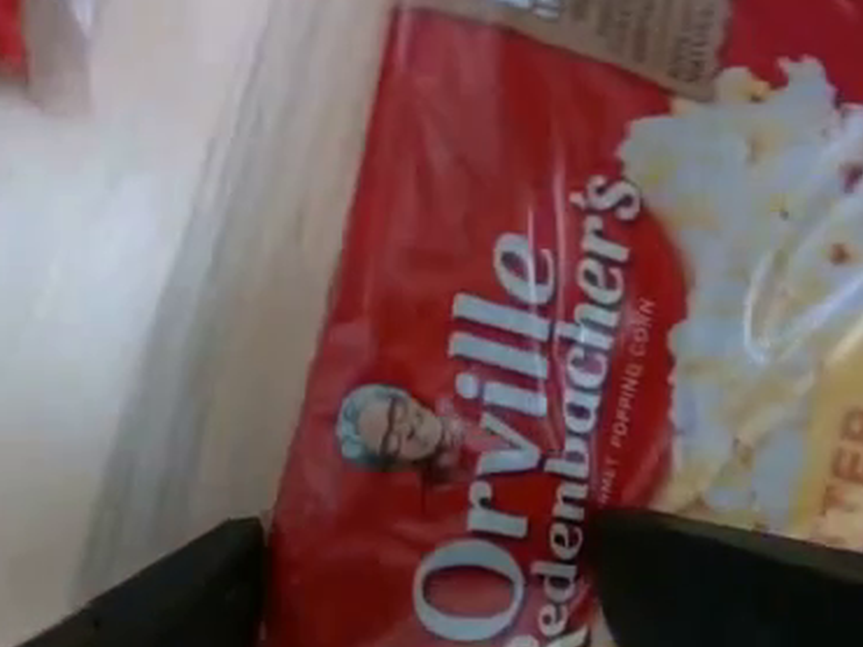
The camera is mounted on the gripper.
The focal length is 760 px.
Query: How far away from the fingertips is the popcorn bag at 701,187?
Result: The popcorn bag at 701,187 is 0.060 meters away.
